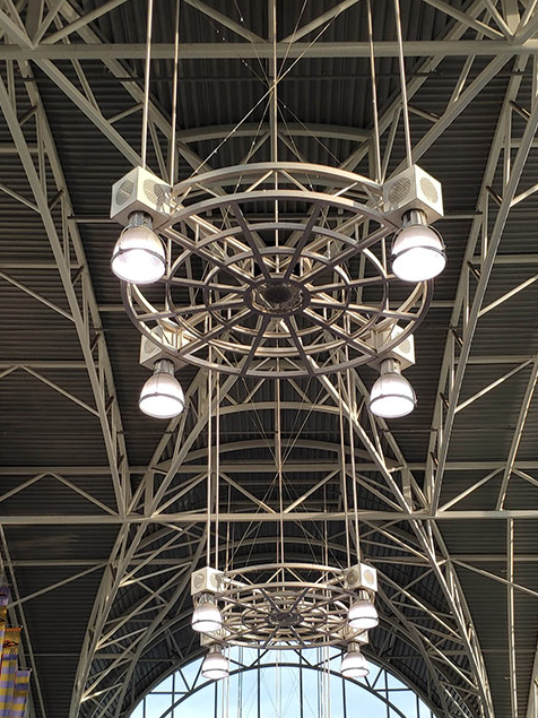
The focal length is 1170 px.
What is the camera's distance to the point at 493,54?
1449cm

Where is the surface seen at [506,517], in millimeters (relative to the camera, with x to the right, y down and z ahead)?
(4803, 3197, 23397)

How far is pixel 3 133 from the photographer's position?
724 inches

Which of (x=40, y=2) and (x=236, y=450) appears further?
(x=236, y=450)

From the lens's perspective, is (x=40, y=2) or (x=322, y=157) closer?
(x=40, y=2)

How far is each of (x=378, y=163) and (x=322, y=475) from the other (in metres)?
20.5

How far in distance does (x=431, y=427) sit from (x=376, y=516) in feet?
9.91

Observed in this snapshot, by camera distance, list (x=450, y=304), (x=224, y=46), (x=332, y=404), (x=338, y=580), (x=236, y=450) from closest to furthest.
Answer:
(x=224, y=46)
(x=338, y=580)
(x=450, y=304)
(x=332, y=404)
(x=236, y=450)

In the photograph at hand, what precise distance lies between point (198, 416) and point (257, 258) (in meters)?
14.3

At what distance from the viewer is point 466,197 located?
20.1 metres

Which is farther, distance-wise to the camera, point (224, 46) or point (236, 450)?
point (236, 450)

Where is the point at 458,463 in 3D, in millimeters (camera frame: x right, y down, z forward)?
(4344, 2393, 26685)

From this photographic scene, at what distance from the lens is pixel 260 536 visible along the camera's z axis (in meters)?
35.4

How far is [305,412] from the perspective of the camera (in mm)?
28365

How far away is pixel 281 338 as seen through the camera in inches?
421

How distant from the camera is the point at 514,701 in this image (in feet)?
95.0

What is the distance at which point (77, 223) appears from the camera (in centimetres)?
1979

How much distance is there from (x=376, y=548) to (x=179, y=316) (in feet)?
80.8

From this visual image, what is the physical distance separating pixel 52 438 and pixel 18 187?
8297 millimetres

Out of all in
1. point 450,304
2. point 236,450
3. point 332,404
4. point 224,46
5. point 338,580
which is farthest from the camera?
point 236,450

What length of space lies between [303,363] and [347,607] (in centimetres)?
797

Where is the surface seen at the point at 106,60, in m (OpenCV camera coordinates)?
(-1.92, -3.53, 14.18)

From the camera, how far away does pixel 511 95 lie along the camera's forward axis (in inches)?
665
